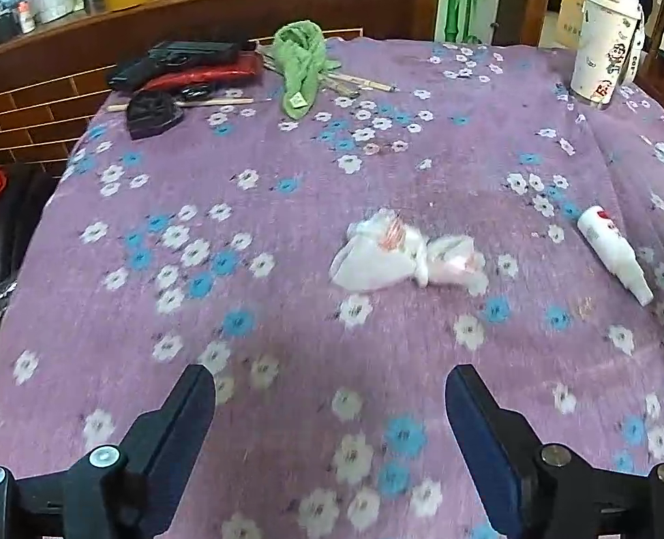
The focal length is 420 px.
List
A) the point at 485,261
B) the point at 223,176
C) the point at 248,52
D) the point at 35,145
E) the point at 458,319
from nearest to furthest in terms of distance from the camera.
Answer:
the point at 458,319 < the point at 485,261 < the point at 223,176 < the point at 248,52 < the point at 35,145

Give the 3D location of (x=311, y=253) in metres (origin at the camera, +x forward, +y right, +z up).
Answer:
(0.319, -0.015, 0.012)

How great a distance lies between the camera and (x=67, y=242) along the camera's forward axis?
1.061ft

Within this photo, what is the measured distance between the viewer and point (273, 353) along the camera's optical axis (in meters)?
0.265

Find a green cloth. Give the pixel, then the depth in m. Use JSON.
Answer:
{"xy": [303, 65], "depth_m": 0.453}

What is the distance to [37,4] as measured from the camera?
574 mm

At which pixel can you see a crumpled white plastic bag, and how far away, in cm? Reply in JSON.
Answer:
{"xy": [405, 255], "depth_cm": 27.9}

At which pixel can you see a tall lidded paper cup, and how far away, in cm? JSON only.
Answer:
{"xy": [603, 44], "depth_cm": 43.2}

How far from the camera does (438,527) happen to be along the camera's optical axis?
0.637 ft

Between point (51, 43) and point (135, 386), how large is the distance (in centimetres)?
77.1

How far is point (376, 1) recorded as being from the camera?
0.671 metres

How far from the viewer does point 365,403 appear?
0.800 ft

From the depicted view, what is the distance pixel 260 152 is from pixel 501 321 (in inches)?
10.78

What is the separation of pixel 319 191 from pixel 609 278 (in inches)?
10.57

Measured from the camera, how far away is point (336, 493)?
209mm

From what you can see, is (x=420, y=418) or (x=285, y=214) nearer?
(x=420, y=418)

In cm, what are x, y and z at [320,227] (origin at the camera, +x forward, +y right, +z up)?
(33.7, -0.9, 3.4)

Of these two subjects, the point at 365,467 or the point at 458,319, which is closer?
the point at 365,467

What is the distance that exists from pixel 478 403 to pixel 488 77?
1.898 feet

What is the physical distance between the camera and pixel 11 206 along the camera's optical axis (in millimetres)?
716
